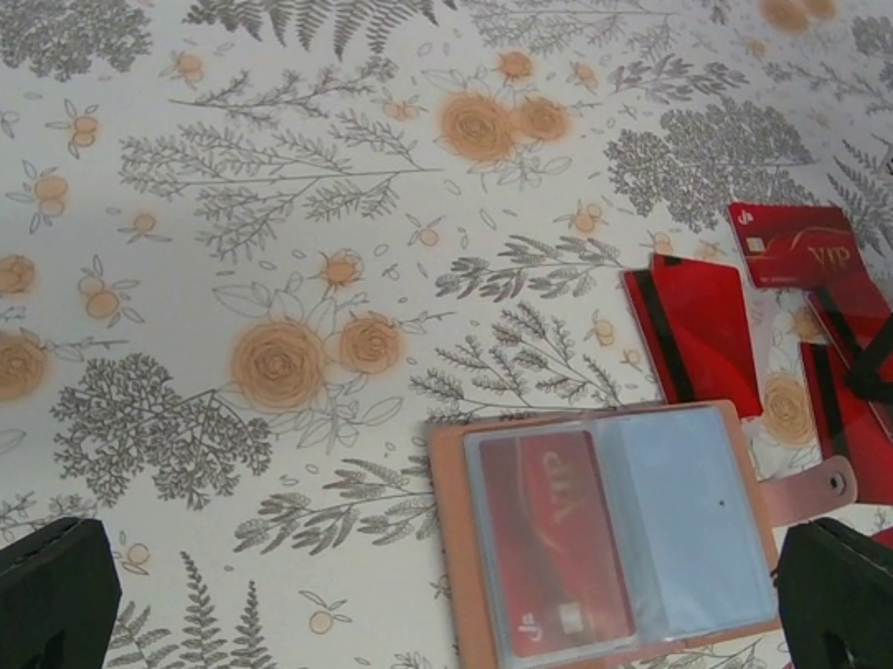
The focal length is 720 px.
Q1. Looking at this picture, how long is the red VIP card at [562, 582]?
A1. I'd say 8.5 centimeters.

Q2. Report the depth value at the red VIP card at [562, 582].
A2. The depth is 29.1 centimeters.

